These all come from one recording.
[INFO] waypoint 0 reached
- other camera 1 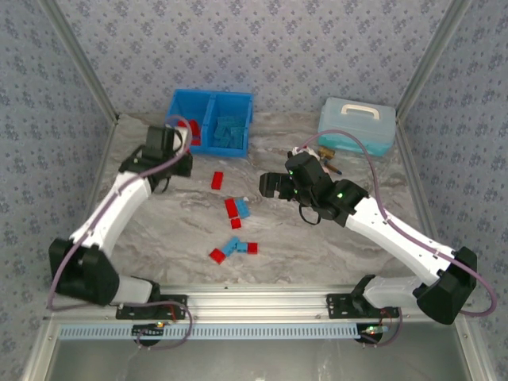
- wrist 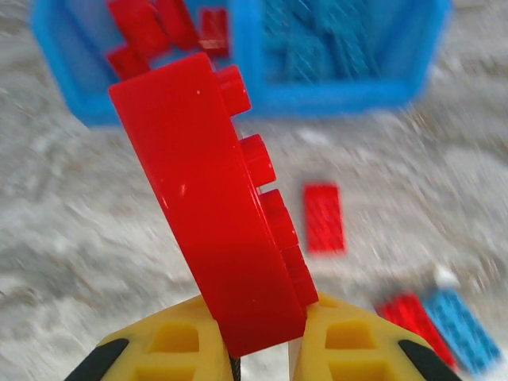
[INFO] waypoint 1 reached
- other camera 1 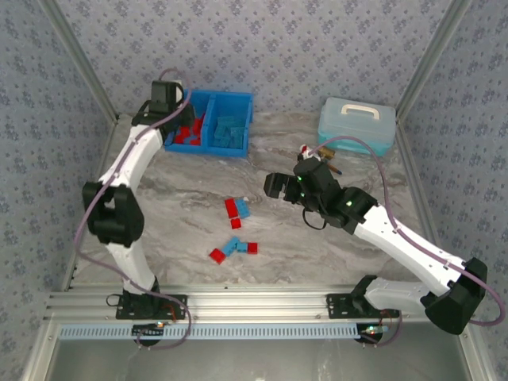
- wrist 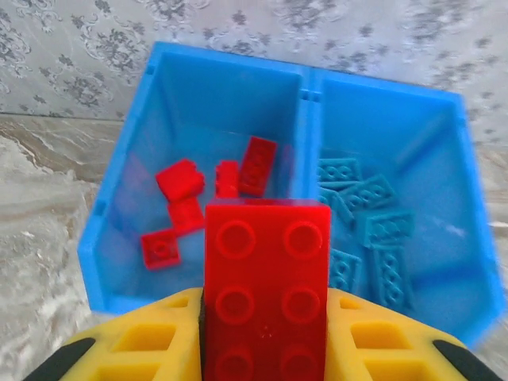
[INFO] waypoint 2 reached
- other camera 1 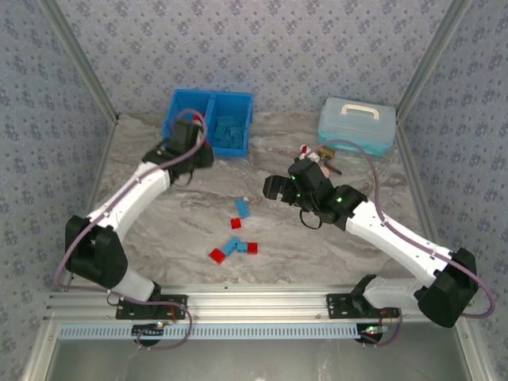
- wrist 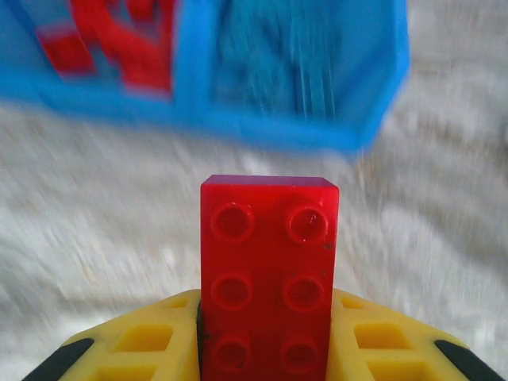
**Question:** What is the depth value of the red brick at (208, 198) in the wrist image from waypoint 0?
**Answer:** 66 millimetres.

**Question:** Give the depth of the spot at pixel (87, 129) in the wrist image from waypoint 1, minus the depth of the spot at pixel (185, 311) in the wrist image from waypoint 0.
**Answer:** 299 millimetres.

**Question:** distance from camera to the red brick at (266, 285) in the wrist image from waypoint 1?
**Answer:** 74 millimetres.

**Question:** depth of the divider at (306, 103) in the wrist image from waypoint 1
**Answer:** 280 millimetres.

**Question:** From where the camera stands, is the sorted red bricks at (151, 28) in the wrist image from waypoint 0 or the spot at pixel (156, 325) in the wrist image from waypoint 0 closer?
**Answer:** The spot at pixel (156, 325) in the wrist image from waypoint 0.

